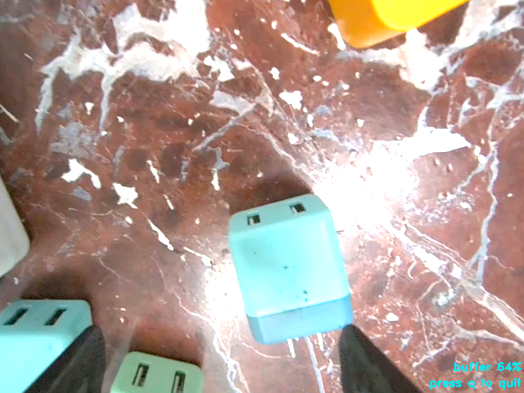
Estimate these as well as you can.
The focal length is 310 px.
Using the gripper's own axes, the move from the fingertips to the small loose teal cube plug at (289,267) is 27 mm to the right, 5 mm up and 26 mm forward.
